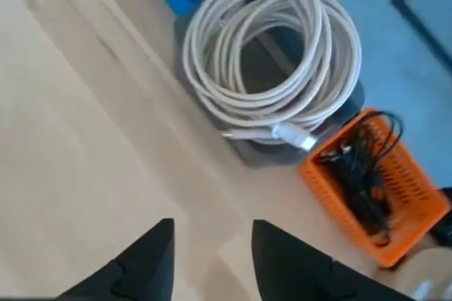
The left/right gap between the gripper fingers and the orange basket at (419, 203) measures 27.6 centimeters right.
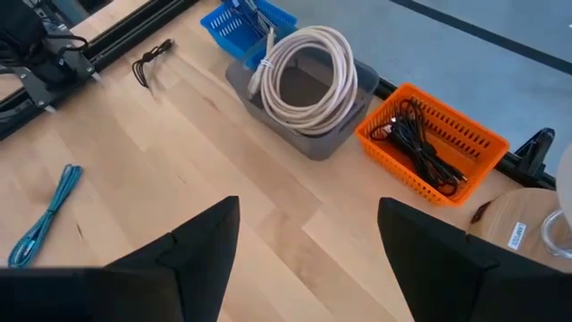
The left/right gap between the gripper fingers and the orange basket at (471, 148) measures 24.1 centimeters right.
